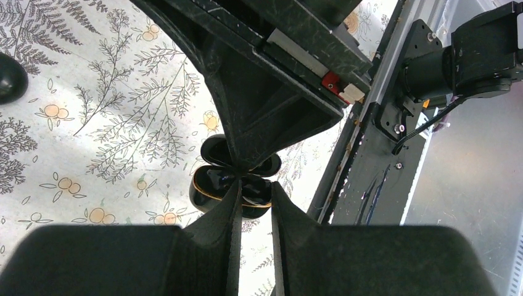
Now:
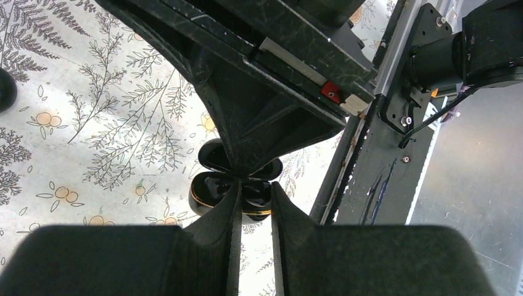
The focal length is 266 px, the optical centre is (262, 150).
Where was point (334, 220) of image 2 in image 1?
[329, 222]
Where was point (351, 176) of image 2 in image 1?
[346, 180]
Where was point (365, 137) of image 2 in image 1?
[360, 143]
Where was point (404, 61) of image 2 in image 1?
[397, 72]
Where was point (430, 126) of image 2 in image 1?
[421, 134]
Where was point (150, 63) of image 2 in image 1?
[156, 62]
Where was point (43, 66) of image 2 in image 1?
[54, 61]
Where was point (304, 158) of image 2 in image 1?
[302, 161]
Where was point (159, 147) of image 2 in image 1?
[162, 143]
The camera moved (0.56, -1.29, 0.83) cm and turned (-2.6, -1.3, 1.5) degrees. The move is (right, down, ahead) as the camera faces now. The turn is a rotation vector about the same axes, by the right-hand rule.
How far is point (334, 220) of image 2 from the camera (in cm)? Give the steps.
In image 1: (329, 222)
Lens distortion: small
Without the rotation = (329, 222) rotated by (2.6, 1.3, -1.5) degrees = (336, 208)
Disparity in y = 208 - 220 = -12 px
Pixels from centre = 208 - 150 = 58 px
Depth = (focal length · move down - pixels from centre · move ahead) / disparity = (266 · (-1.29) - 58 · 0.83) / (-12) = (-343.14 - 48.14) / (-12) = -391.28 / (-12) = 32.6 cm
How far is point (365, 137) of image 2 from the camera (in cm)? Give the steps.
In image 1: (360, 143)
Lens distortion: small
Without the rotation = (360, 143) rotated by (2.6, 1.3, -1.5) degrees = (367, 128)
Disparity in y = 128 - 137 = -9 px, too small to triangulate
Depth ≈ 34.7 cm
